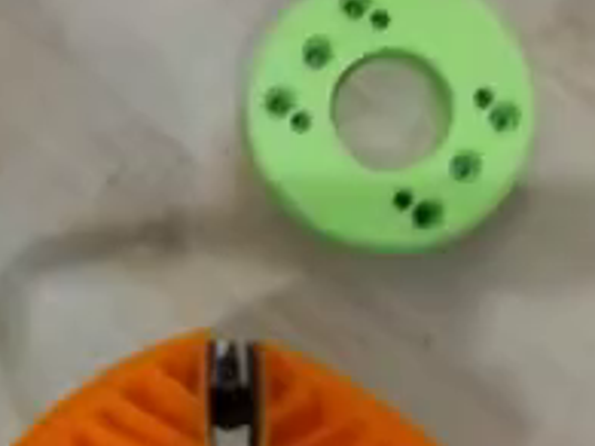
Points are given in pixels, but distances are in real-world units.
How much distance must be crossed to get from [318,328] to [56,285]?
0.289ft

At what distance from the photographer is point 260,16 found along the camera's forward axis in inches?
14.47

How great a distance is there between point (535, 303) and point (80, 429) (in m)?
0.235

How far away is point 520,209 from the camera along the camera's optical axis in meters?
0.373

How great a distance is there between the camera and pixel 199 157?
367 mm

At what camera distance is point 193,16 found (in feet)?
1.201

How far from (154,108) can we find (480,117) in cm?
10.4

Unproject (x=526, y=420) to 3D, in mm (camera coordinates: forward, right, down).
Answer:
(374, 76, 66)

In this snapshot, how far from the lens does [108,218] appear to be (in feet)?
1.198

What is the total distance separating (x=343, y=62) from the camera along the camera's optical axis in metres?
0.348

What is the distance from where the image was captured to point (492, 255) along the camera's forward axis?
0.373 meters

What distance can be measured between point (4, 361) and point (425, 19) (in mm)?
174

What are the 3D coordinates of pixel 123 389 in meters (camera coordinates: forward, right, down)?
(0.174, -0.028, 0.026)

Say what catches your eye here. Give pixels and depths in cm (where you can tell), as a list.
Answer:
- disc [392, 111]: 36.8 cm
- screw [230, 377]

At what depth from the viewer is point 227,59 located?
367 millimetres
